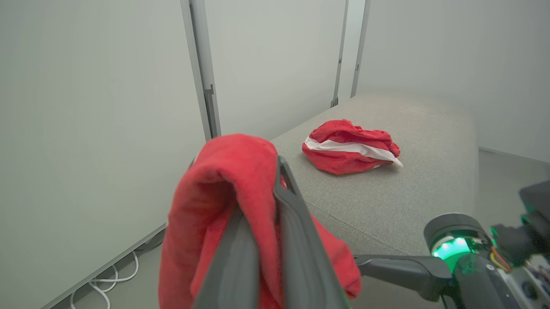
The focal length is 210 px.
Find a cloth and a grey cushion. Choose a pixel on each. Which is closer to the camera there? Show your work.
Cloth: at (346, 149), depth ≈ 45.9 cm
Grey cushion: at (375, 205), depth ≈ 40.5 cm
Compare the depths: 40.5 < 45.9
Answer: grey cushion
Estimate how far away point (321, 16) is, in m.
1.084
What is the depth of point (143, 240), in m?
0.678
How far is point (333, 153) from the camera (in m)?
0.464
